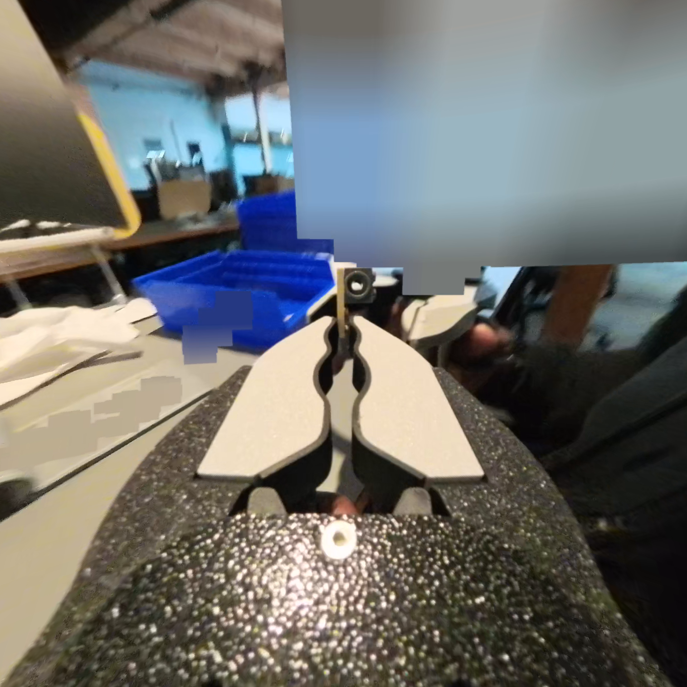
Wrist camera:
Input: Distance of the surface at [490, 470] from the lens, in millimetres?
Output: Approx. 64 millimetres.
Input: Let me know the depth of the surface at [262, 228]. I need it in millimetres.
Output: Approx. 799 millimetres.
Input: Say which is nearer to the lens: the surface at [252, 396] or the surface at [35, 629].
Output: The surface at [252, 396].
